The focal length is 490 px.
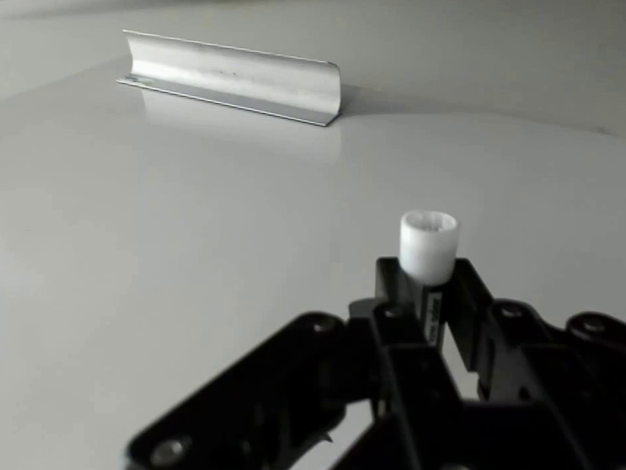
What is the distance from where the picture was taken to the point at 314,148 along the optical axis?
473 millimetres

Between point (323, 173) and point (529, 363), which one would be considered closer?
point (529, 363)

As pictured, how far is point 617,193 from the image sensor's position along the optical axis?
393mm

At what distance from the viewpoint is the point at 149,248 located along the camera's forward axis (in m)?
0.358

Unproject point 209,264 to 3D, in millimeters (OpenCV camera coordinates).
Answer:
(-71, 20, 342)

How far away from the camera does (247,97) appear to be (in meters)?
0.569

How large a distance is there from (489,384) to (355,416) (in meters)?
0.138

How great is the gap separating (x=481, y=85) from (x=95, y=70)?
51.4 cm

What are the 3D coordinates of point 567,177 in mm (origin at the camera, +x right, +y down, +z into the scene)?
(220, -50, 415)

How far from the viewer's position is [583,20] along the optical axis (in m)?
0.876

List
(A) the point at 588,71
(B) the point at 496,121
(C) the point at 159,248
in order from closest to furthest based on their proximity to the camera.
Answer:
(C) the point at 159,248
(B) the point at 496,121
(A) the point at 588,71

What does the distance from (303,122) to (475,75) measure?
0.281m

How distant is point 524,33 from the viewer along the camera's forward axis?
0.812 meters

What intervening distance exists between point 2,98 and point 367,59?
1.584 feet

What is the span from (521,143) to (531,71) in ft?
0.815

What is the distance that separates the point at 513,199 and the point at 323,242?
163 millimetres

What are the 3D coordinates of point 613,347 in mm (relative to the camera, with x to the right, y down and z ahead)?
(68, 25, 108)

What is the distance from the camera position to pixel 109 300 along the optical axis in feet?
1.040

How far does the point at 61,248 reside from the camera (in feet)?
1.188

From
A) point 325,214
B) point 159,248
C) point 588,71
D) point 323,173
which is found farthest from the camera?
point 588,71

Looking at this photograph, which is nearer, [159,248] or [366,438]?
[366,438]

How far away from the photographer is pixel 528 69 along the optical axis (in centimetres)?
66.8

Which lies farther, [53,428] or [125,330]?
[125,330]
